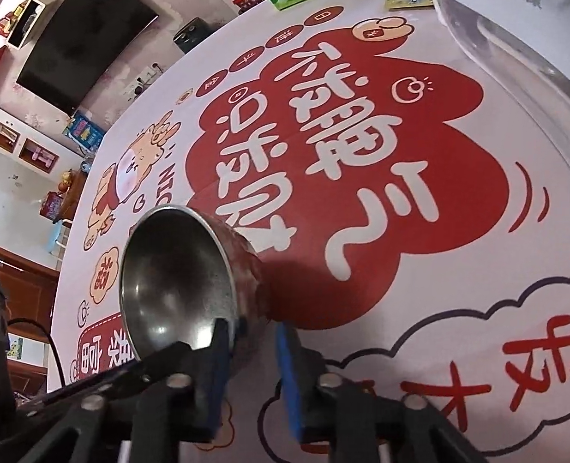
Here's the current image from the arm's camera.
How far apart, point to point, are the surface at (444, 148) and the surface at (327, 163) (centimetres)? A rough figure will do. Digits only.
Answer:
9
How far apart, point to point, are the surface at (487, 351) and the surface at (114, 50) (centimetres)? A rough figure will do. Digits only.
Answer:
216
How far apart, point to point, are the surface at (164, 191) and the surface at (352, 310) (centimetres)? A rough figure will do. Digits only.
Answer:
26
If you measured from the camera, would the surface at (487, 351) or the surface at (352, 310) be closer?
Answer:
surface at (487, 351)
Along the viewing direction, how far away is the surface at (284, 273) (centimetres)? A rough figure will do. Digits only.
Answer:
19
Of the two, the surface at (164, 191) and the surface at (444, 148), which one is farther back?
Answer:
surface at (164, 191)
